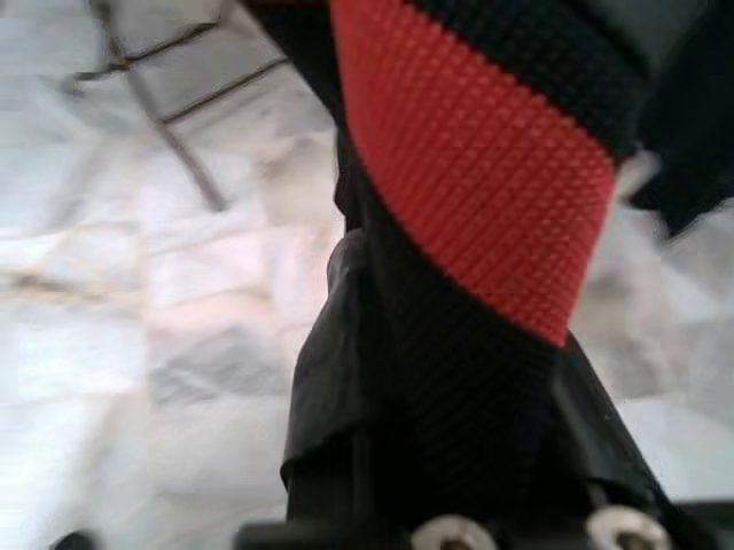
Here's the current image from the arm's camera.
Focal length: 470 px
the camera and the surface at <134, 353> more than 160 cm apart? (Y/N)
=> N
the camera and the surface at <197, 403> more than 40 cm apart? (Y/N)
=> Y
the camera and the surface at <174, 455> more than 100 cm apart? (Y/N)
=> N
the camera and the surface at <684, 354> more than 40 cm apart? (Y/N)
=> Y
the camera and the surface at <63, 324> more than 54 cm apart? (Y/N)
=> Y
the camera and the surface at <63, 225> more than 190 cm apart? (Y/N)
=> N
